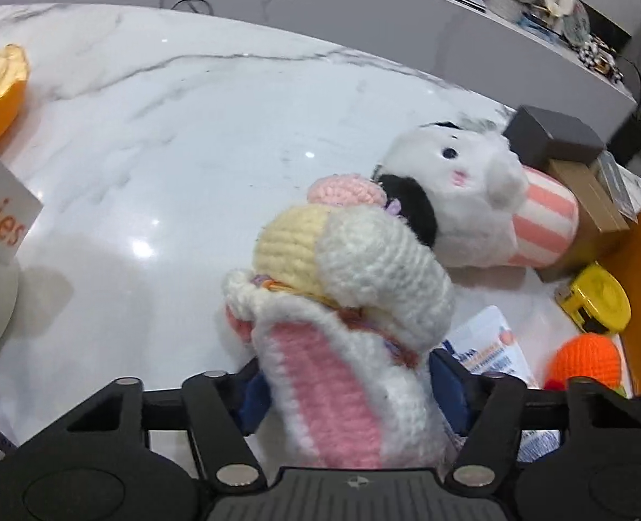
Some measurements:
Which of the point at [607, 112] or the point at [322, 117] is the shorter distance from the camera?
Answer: The point at [322, 117]
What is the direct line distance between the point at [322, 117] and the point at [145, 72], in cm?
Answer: 14 centimeters
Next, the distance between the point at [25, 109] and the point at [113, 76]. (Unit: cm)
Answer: 7 centimeters
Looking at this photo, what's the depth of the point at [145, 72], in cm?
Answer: 26 centimeters
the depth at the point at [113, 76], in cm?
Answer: 25 centimeters
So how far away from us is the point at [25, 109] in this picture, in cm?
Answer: 21 centimeters
